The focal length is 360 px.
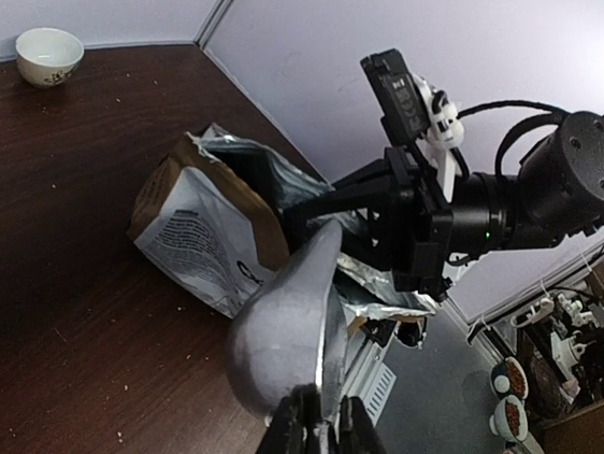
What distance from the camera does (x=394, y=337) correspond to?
62.7 cm

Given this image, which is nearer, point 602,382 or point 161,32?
point 161,32

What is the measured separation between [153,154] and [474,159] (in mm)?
607

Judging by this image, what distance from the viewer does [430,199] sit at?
0.208 metres

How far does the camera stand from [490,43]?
22.66 inches

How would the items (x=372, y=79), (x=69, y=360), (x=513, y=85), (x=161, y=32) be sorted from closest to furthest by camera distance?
1. (x=372, y=79)
2. (x=69, y=360)
3. (x=513, y=85)
4. (x=161, y=32)

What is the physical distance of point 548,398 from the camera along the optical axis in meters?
1.180

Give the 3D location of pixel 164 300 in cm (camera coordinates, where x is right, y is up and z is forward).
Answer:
(-16.7, -8.9, 41.3)

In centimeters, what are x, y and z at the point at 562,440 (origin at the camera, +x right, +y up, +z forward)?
(201.2, -167.7, 197.0)

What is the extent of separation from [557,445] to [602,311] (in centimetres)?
238.1

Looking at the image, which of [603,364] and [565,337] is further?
[603,364]

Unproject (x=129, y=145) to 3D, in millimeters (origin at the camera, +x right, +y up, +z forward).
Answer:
(-269, 125, 512)

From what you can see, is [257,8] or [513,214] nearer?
[513,214]

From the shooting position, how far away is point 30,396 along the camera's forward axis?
25.5cm

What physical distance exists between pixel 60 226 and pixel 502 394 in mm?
886

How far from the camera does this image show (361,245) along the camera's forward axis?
24.8 centimetres

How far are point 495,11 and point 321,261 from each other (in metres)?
0.703

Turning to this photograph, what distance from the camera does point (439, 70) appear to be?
0.646m

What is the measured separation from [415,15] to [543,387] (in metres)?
1.476

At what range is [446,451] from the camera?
523mm

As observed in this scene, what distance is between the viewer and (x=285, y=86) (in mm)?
818

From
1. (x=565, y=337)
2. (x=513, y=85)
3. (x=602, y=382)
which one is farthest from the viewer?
(x=602, y=382)

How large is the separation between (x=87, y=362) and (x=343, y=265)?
0.928ft
